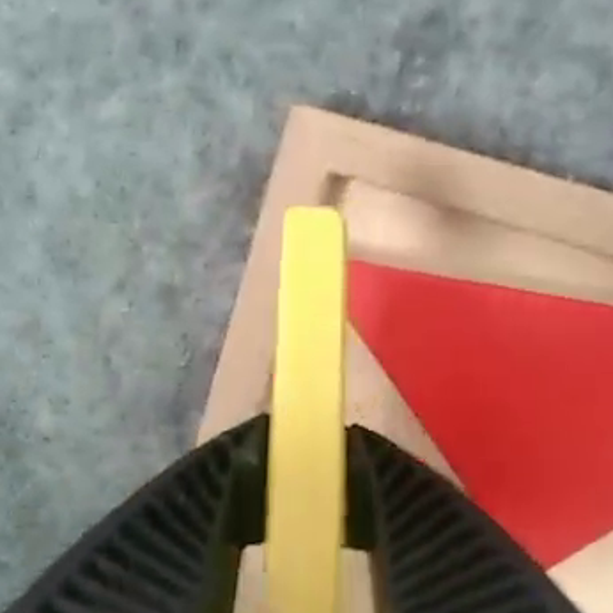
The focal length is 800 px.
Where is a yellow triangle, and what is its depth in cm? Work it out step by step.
Pixel: (307, 333)
Opposite edges: (266, 473), (344, 473)
Size in the image = 344 - 266 = 78 px
Physical size ≈ 1.1 cm
Depth = focal length * physical size / size in the image = 800 * 1.1 / 78 = 11.3 cm
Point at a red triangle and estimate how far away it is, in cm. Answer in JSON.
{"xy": [553, 406], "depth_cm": 13.4}
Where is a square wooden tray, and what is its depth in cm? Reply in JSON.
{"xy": [482, 185], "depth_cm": 13.4}
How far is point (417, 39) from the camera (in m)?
0.144
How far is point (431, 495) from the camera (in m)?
0.108
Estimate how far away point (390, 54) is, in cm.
14.4
